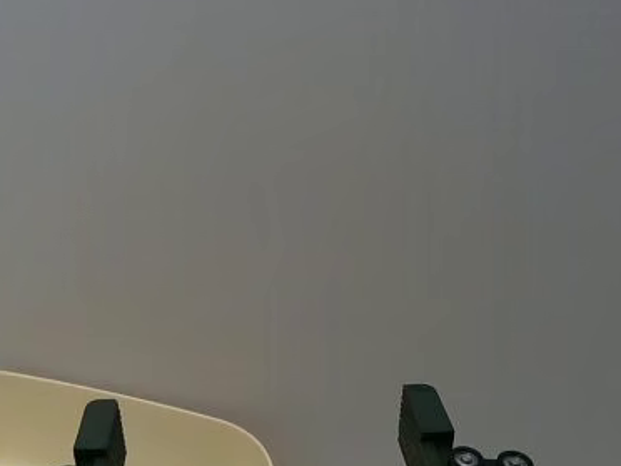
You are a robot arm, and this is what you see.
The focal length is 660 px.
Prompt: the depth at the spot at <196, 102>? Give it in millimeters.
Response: 299 mm

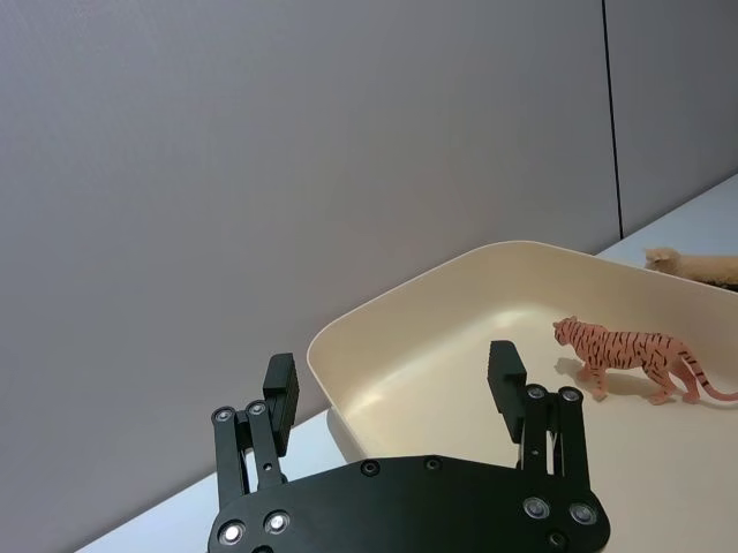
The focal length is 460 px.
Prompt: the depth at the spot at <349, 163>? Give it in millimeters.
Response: 381 mm

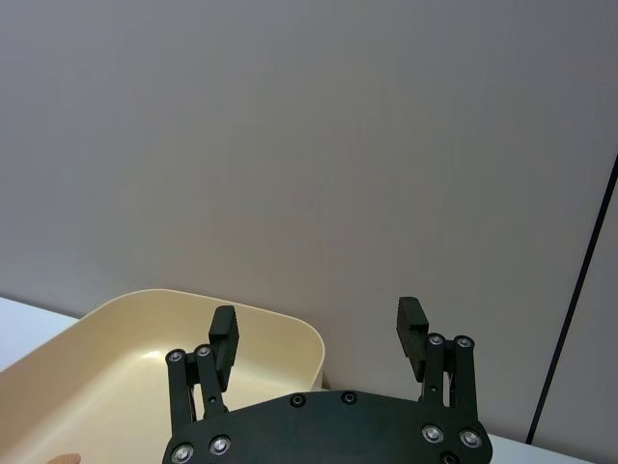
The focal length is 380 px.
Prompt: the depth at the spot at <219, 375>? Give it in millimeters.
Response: 147 mm

